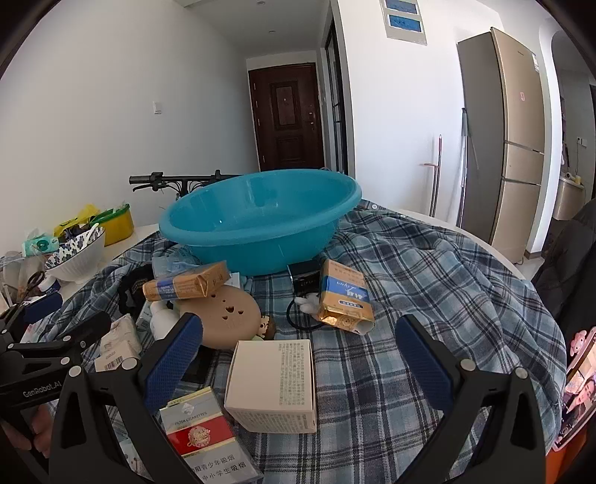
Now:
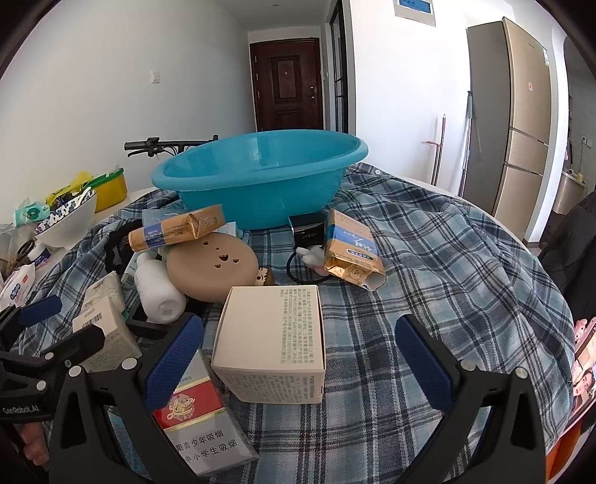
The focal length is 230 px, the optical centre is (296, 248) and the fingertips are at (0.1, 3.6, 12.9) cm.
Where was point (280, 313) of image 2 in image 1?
[278, 365]
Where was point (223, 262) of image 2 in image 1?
[229, 314]
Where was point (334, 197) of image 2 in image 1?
[331, 239]
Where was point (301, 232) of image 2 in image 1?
[299, 279]
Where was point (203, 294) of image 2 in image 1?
[213, 343]
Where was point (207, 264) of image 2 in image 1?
[216, 316]
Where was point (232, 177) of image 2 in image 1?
[234, 234]
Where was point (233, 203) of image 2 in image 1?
[236, 255]
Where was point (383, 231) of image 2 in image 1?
[376, 274]
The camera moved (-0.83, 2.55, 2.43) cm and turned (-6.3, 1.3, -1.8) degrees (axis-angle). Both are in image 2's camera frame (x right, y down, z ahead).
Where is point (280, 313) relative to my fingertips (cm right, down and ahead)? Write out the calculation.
Same point in image 1: (278, 365)
Lens distortion: too large to triangulate
Depth by eye ≈ 11.6 cm
Right of the camera = (x − centre x) × depth / focal length = (280 − 296) × 11.6 / 230 = -0.8 cm
Down from the camera = (y − centre y) × depth / focal length = (313 − 248) × 11.6 / 230 = 3.3 cm
From the fingertips = (right, down, depth) − fingertips = (-0.8, 3.3, 11.6) − (0.1, 3.6, 12.9) = (-0.9, -0.3, -1.3) cm
Between the fingers? yes
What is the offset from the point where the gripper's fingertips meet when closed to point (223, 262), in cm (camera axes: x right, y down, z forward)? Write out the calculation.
Same point in image 1: (229, 314)
Lens distortion: too large to triangulate
Depth by eye ≈ 17.9 cm
Right of the camera ≈ -5.9 cm
Down from the camera ≈ 1.2 cm
From the fingertips = (right, down, depth) − fingertips = (-5.9, 1.2, 17.9) − (0.1, 3.6, 12.9) = (-6.0, -2.4, 5.0) cm
Between the fingers? no
